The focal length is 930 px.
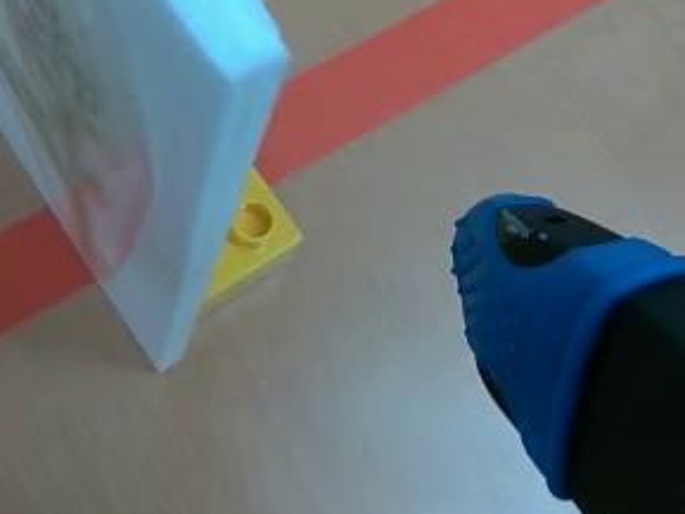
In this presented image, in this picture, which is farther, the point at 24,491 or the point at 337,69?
the point at 337,69

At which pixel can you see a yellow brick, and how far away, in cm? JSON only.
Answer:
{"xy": [254, 226], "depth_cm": 19.6}

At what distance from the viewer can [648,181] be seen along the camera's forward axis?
0.222m

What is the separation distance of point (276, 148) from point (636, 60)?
0.301 ft

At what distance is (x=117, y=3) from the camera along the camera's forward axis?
0.240ft

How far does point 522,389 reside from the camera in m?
0.116

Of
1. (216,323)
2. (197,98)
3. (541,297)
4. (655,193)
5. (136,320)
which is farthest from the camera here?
(655,193)

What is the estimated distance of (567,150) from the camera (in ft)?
0.724

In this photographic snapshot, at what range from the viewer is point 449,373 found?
20.4 cm

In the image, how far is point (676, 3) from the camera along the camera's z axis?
23.5cm

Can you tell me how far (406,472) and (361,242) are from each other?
50 millimetres

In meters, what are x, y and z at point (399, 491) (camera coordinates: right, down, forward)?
(0.011, 0.048, 0.196)

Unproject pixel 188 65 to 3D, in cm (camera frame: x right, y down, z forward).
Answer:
(-1.1, -1.4, 6.7)

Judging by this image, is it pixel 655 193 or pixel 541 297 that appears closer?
pixel 541 297

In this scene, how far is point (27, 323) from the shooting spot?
19.1cm

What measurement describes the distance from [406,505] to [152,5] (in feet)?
0.490

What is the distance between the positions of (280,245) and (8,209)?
59 mm

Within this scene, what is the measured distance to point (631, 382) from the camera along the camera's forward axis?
99mm
